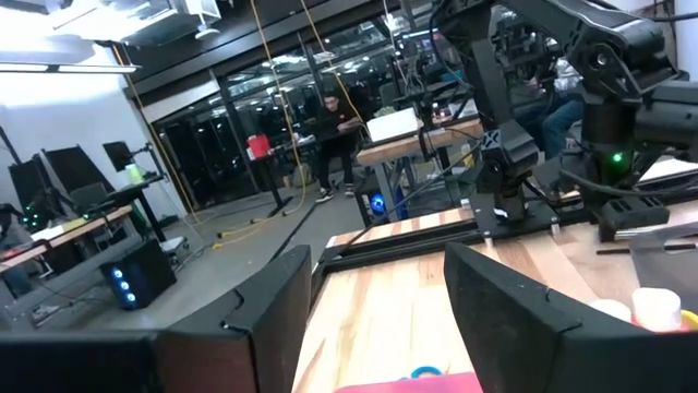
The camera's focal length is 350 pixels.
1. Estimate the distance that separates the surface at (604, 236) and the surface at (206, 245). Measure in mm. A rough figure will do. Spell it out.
Four thousand three hundred thirteen millimetres.
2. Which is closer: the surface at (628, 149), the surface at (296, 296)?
The surface at (296, 296).
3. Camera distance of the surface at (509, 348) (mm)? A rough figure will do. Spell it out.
Seventy-two millimetres.
